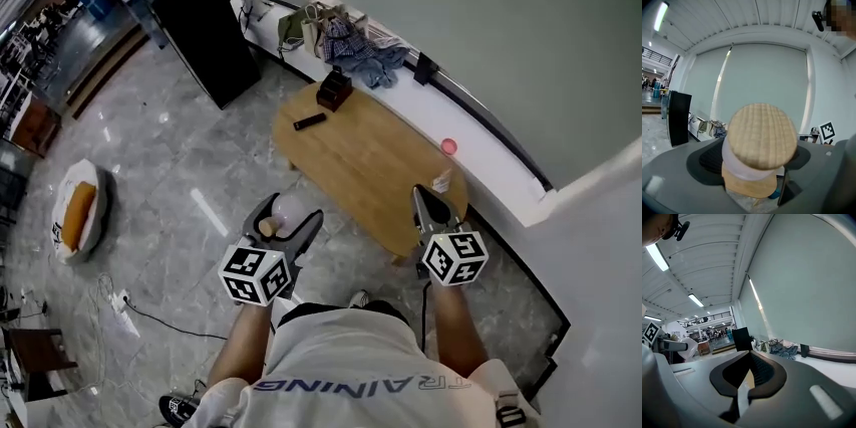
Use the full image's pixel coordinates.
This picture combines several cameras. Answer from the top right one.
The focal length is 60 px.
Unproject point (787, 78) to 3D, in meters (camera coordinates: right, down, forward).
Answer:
(0.660, -0.486, 0.908)

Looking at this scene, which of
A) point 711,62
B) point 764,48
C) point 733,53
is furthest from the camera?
point 711,62

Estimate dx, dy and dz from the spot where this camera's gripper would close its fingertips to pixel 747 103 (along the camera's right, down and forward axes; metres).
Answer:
(-0.037, -0.107, 0.977)

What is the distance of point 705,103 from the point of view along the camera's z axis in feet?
4.48

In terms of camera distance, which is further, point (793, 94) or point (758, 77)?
point (758, 77)

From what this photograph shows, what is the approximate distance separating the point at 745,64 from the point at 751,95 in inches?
26.37

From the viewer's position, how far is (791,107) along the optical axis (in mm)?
885

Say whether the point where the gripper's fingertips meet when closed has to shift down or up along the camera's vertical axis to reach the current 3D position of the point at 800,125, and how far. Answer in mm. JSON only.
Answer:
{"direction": "down", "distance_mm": 244}

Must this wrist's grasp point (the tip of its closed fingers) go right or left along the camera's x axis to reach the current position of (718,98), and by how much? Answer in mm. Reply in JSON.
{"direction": "left", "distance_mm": 651}

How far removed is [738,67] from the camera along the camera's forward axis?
115.3cm

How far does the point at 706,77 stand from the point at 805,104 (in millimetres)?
2204

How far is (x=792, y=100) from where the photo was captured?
0.89 meters

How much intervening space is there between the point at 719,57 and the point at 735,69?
73.2cm

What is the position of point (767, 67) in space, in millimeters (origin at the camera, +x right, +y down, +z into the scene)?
(326, -725, 1003)

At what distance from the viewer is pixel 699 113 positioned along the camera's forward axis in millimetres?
1425

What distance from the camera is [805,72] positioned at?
2.663 feet

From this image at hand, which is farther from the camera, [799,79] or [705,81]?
[705,81]

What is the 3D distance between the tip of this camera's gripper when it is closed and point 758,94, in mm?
973

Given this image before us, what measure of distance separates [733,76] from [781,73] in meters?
0.90

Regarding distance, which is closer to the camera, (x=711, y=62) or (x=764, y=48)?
(x=764, y=48)

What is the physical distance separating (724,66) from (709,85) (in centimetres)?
58.1

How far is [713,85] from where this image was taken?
4.294 feet

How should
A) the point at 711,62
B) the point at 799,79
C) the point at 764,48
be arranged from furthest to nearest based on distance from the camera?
the point at 711,62 > the point at 764,48 > the point at 799,79

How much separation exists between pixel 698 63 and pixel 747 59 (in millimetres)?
1814

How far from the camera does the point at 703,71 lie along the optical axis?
1.45 m

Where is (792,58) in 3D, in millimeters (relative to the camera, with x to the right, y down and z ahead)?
(826, -922, 871)

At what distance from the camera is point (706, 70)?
1.42 metres
